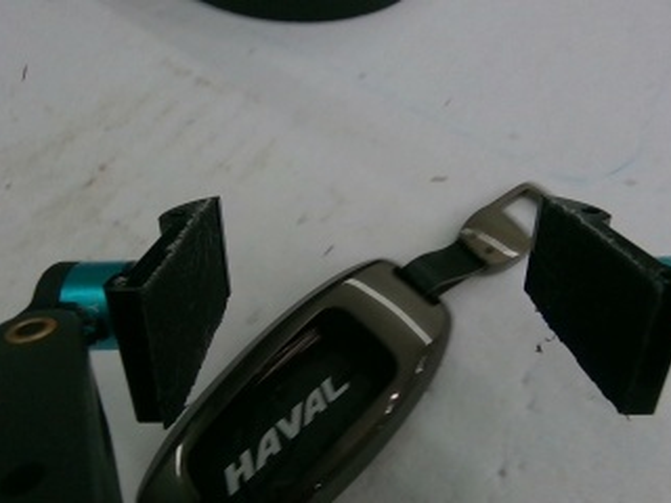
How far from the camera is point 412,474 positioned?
118 millimetres

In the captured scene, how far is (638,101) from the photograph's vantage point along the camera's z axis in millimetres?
197

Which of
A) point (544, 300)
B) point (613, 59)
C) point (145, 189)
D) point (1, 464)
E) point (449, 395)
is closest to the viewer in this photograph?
point (1, 464)

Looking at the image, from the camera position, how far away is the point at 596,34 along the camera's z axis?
221mm

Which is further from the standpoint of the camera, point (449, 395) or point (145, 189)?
point (145, 189)

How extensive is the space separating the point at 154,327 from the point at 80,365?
15mm

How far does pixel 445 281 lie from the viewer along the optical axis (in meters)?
0.14

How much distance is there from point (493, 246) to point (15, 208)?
15.9 cm

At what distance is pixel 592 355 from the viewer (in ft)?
0.29

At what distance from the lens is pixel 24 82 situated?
182 millimetres

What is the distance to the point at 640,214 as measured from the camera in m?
0.16

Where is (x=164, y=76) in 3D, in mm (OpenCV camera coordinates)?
(-70, -72, 188)

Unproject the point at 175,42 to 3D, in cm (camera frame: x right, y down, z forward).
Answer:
(-7.0, -9.1, 19.9)

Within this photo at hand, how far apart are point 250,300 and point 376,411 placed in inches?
2.03

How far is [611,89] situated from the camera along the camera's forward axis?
0.657 ft

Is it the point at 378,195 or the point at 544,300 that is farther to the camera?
the point at 378,195

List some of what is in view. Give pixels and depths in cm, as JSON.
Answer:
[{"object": "dark metallic car key fob", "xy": [317, 403], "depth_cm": 11.1}]

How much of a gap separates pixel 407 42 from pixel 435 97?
0.122ft
